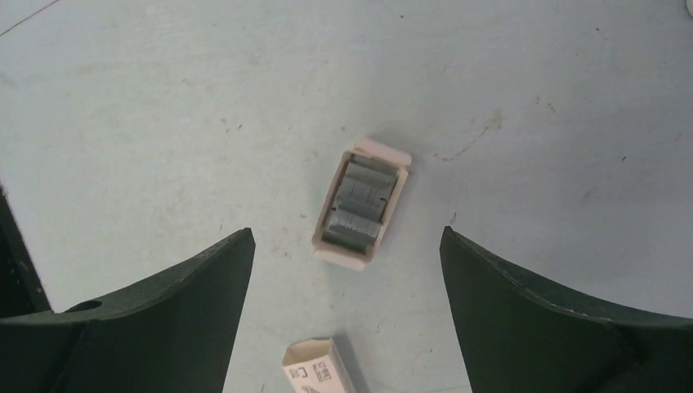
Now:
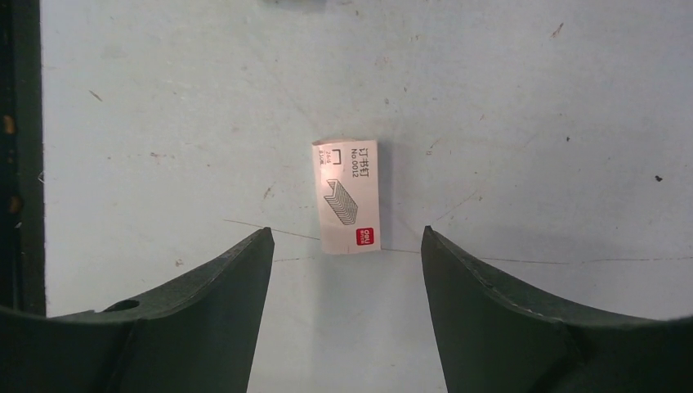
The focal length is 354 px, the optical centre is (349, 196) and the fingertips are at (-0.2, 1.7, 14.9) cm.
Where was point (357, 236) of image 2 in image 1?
out of view
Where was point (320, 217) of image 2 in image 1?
out of view
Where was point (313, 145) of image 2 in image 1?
[283, 365]
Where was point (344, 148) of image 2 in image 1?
[306, 366]
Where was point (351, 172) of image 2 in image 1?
[317, 379]
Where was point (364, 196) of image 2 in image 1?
[333, 391]
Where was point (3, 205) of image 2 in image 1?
out of view
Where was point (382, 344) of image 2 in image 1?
out of view
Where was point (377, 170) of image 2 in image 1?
[336, 371]
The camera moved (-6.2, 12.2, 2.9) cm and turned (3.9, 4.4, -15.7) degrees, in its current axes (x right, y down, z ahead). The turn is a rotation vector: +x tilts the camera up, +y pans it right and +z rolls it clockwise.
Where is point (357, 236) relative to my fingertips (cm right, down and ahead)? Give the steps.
In image 1: out of view, so can't triangulate
Estimated depth ≈ 17.1 cm
Right of the camera = (x - centre x) * depth / focal length = (357 - 349) * 17.1 / 354 = 0.4 cm
Down from the camera = (y - centre y) * depth / focal length = (236 - 196) * 17.1 / 354 = 1.9 cm
Offset = (right, down, depth) - fingertips = (0.4, 1.9, 17.1) - (-0.2, 1.7, 14.9) = (0.6, 0.2, 2.2) cm
If I closed now, would that point be between the fingertips? no
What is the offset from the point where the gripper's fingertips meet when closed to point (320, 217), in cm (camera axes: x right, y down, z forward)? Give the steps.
In image 1: out of view, so can't triangulate
Estimated depth ≈ 17.0 cm
Right of the camera = (x - centre x) * depth / focal length = (320 - 349) * 17.0 / 354 = -1.4 cm
Down from the camera = (y - centre y) * depth / focal length = (217 - 196) * 17.0 / 354 = 1.0 cm
Offset = (right, down, depth) - fingertips = (-1.4, 1.0, 17.0) - (-0.2, 1.7, 14.9) = (-1.2, -0.7, 2.1) cm
If I closed now, would that point be between the fingertips? no
